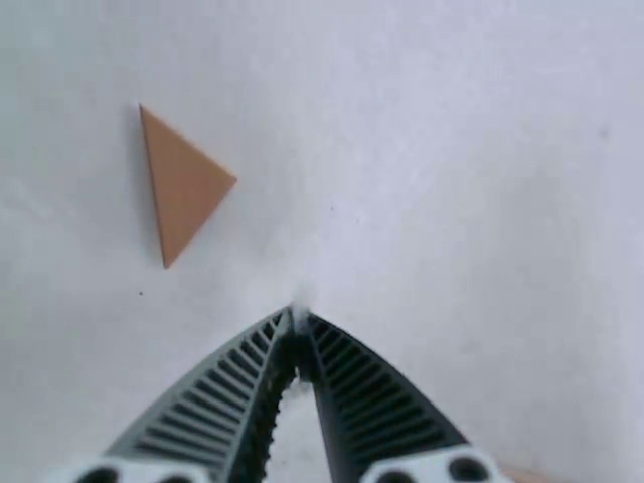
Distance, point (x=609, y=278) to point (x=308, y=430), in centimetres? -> About 11.7 centimeters.
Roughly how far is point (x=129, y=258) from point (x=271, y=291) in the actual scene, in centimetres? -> About 4.4 centimeters.
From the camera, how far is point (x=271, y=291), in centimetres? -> About 14.6 centimeters.
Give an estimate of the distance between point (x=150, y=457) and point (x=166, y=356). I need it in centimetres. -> About 6.7 centimeters.
